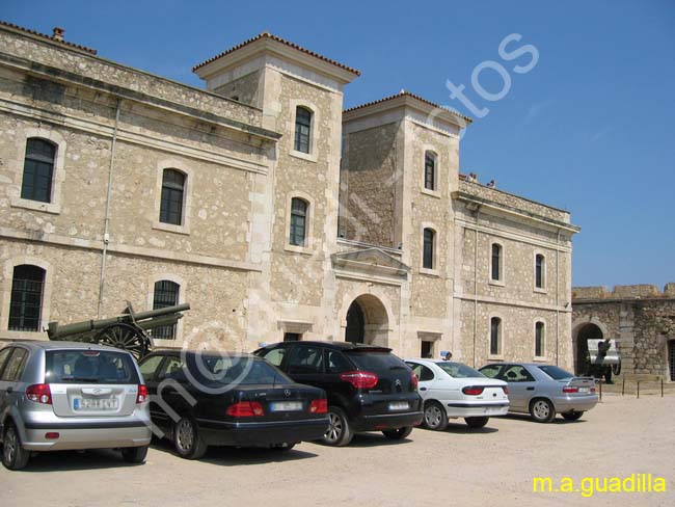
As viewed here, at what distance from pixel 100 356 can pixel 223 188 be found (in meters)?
11.3

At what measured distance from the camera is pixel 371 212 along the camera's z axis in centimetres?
2605

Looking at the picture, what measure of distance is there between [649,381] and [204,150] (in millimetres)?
27800

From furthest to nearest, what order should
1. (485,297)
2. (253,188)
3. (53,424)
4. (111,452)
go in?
1. (485,297)
2. (253,188)
3. (111,452)
4. (53,424)

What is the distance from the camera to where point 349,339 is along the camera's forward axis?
24.7 m

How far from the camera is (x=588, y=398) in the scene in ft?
53.6

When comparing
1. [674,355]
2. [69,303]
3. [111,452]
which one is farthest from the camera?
[674,355]

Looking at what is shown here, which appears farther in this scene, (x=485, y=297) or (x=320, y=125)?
(x=485, y=297)

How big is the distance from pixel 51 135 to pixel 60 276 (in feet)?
11.1

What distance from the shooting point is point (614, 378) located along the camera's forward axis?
3666cm

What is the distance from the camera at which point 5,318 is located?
598 inches

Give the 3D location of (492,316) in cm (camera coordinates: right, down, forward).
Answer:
(654, 265, 2856)

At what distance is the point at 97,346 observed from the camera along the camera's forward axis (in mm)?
8852

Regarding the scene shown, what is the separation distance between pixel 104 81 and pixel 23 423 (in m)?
11.3

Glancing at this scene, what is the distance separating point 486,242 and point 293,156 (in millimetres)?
10910

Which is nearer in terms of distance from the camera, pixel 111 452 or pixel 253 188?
pixel 111 452

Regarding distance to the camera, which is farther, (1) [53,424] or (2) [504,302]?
(2) [504,302]

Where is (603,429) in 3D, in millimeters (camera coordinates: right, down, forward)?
(5890, 3893, 15000)

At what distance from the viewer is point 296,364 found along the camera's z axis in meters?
11.9

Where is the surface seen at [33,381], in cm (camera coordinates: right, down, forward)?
(-358, 151, 800)

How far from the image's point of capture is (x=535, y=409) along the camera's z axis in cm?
1638

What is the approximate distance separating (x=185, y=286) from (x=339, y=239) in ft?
19.5

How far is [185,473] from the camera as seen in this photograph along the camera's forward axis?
27.6ft
